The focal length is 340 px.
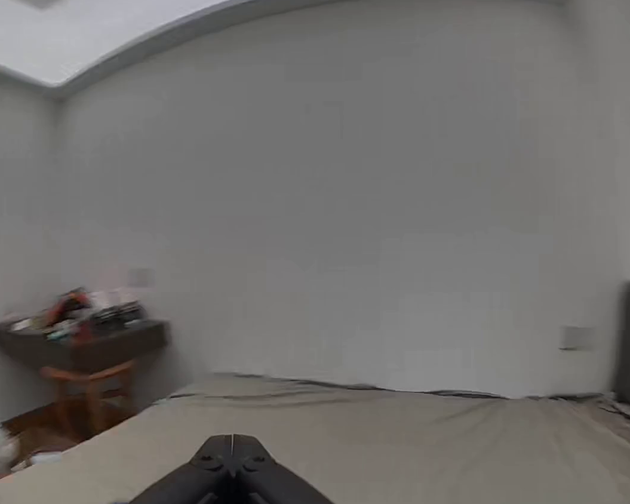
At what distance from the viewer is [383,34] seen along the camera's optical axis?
1437 mm

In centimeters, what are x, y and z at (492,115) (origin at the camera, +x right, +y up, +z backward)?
(80.4, 60.2, -132.8)

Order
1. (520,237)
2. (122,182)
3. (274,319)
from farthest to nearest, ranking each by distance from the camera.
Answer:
(122,182) → (274,319) → (520,237)

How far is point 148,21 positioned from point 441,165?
1795 mm

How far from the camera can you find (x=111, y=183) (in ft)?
5.81

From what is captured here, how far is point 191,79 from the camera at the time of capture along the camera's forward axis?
5.429 ft

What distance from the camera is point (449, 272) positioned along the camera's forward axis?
1365 mm

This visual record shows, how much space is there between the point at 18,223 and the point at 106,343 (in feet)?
3.97

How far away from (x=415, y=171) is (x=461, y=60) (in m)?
0.60

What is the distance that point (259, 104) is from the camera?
5.129ft

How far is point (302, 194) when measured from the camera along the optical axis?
4.966ft

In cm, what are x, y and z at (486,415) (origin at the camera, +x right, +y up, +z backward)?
(67.9, -57.7, -110.0)

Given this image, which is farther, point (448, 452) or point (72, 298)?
point (72, 298)

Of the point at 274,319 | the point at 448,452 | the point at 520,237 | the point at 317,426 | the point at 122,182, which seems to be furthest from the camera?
the point at 122,182

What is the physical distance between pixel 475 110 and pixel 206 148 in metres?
1.29

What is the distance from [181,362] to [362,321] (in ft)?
3.23

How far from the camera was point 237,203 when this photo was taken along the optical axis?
5.188 feet

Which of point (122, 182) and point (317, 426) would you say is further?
point (122, 182)

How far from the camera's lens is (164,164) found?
1.68 meters

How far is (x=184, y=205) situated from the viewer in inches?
64.91

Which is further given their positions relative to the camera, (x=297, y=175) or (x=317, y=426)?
(x=297, y=175)

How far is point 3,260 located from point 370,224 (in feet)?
6.90

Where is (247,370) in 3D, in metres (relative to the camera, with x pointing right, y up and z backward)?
(-0.316, -0.577, -1.558)
